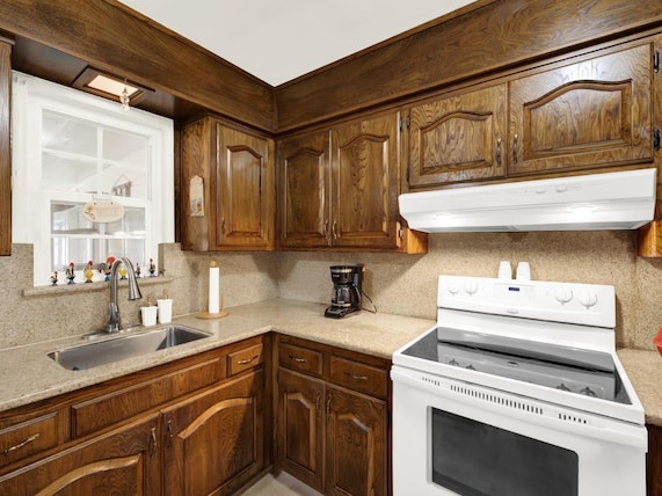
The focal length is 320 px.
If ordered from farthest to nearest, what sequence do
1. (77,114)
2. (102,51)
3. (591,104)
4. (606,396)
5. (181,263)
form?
1. (181,263)
2. (77,114)
3. (102,51)
4. (591,104)
5. (606,396)

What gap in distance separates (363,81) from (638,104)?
123cm

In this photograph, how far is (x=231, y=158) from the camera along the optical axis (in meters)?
2.02

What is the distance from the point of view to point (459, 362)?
1257 millimetres

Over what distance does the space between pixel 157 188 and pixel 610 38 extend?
7.63 feet

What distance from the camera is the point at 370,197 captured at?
71.1 inches

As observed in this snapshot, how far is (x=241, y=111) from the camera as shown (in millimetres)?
2037

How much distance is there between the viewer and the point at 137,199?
194 cm

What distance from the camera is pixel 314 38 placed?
5.63 feet

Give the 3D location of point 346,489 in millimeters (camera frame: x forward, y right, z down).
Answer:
(1528, 74, 1148)

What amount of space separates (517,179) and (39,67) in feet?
7.08

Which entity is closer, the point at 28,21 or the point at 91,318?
the point at 28,21

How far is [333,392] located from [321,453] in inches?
13.5

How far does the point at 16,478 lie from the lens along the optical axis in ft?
3.37

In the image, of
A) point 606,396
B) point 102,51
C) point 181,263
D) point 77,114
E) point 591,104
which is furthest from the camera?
point 181,263

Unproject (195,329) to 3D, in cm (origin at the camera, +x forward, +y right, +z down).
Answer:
(178, -73, 44)

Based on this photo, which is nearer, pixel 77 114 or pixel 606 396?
pixel 606 396

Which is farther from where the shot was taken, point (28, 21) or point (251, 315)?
point (251, 315)

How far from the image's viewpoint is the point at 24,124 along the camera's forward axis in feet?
5.04

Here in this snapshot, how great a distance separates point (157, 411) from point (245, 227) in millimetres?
1109

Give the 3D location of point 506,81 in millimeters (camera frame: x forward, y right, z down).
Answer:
(1388, 773, -732)

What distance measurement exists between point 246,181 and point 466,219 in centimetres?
138

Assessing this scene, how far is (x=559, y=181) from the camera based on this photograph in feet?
3.62
